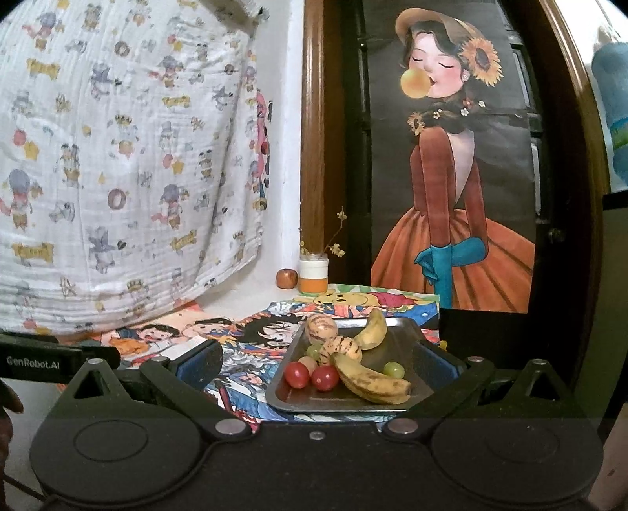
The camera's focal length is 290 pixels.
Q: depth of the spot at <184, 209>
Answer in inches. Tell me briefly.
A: Somewhere near 21.1 inches.
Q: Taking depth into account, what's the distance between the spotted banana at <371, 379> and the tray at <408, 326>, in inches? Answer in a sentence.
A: My estimate is 9.4 inches.
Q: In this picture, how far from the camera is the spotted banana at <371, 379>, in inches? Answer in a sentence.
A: I'd estimate 11.2 inches.
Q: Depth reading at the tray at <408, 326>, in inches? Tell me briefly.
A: 19.6 inches from the camera.
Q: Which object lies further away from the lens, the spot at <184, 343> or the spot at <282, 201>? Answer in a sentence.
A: The spot at <282, 201> is more distant.
